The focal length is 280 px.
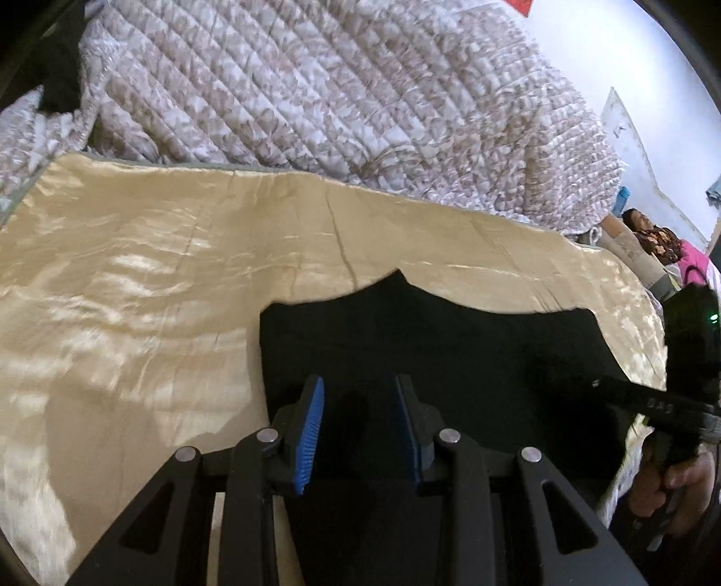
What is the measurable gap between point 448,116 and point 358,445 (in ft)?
1.532

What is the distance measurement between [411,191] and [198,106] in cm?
38.2

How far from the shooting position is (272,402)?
0.424ft

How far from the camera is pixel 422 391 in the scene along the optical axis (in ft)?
0.459

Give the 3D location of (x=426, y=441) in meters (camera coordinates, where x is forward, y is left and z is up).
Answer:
(0.071, -0.020, -0.038)

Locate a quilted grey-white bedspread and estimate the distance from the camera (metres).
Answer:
(361, 99), 0.330 metres

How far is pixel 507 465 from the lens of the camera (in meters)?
0.062

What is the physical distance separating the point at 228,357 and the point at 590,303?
517 millimetres

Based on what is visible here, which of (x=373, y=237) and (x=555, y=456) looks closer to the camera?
(x=555, y=456)

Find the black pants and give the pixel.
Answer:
[451, 347]

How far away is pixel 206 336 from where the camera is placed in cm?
15.7

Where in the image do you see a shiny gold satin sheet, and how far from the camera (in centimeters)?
(158, 280), 17.4 centimeters

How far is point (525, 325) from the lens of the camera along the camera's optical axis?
0.714 feet

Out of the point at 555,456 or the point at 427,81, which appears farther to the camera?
the point at 427,81

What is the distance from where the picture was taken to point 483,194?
1.676ft

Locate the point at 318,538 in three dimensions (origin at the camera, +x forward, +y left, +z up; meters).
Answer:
(0.085, 0.015, -0.095)

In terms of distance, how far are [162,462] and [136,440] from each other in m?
0.020

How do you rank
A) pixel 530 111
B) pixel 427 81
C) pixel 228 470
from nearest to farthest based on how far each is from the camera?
pixel 228 470, pixel 427 81, pixel 530 111

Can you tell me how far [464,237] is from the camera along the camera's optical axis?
1.167 feet

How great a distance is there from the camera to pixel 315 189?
1.061 feet
